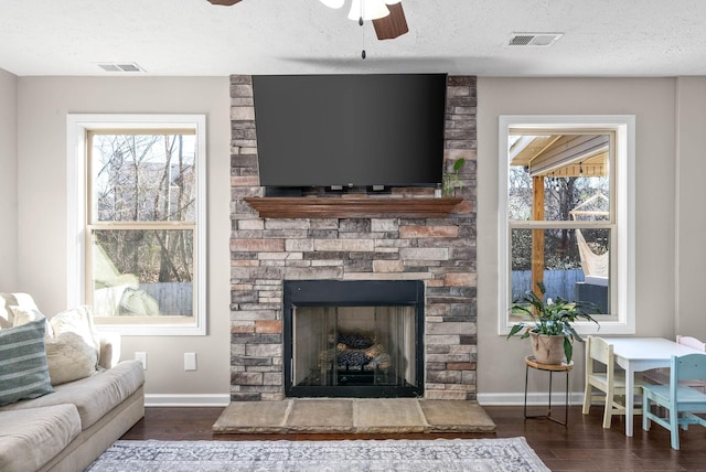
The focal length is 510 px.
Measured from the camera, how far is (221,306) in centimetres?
396

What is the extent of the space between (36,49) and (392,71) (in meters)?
2.41

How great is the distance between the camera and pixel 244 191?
391cm

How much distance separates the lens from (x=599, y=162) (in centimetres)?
414

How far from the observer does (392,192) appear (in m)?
3.93

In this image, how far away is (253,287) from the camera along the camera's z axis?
12.9 ft

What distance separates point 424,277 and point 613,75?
6.93ft

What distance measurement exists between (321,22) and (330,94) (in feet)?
2.52

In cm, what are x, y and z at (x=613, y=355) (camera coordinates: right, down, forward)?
(178, 82, 349)

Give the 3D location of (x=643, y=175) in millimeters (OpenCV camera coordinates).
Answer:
(2242, -464, 3949)

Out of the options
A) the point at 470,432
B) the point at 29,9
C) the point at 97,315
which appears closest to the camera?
the point at 29,9

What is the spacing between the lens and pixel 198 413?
3.81m

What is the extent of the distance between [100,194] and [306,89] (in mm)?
1868

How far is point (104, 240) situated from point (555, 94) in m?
3.72

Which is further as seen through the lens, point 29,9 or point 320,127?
point 320,127

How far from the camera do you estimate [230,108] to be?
3922 millimetres

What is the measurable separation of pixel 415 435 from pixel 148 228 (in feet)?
8.33

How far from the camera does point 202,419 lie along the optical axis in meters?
3.67

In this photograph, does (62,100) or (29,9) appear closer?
(29,9)

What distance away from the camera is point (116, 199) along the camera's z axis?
4.08m

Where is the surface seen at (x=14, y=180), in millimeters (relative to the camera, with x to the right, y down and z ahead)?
(-2573, -424, 3896)

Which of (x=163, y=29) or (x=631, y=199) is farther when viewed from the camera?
(x=631, y=199)

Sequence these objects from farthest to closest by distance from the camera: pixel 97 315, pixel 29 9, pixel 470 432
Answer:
pixel 97 315, pixel 470 432, pixel 29 9
